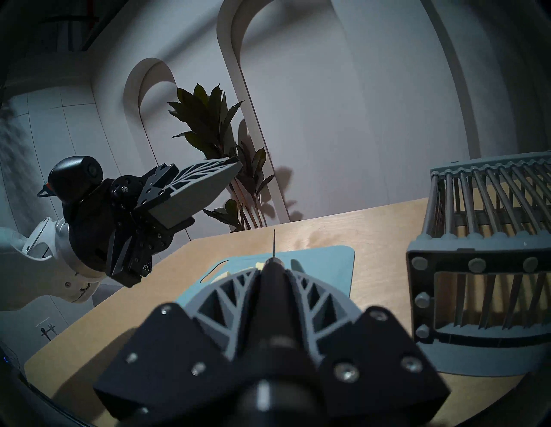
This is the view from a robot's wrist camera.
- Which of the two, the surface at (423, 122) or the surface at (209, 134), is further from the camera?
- the surface at (209, 134)
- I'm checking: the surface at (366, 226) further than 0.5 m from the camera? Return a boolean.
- false
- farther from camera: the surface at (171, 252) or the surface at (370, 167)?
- the surface at (171, 252)
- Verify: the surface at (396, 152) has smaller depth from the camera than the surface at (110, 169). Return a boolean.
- true
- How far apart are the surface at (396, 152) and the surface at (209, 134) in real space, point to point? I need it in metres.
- 1.18 m
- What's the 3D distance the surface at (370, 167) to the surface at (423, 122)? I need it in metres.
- 0.45 m
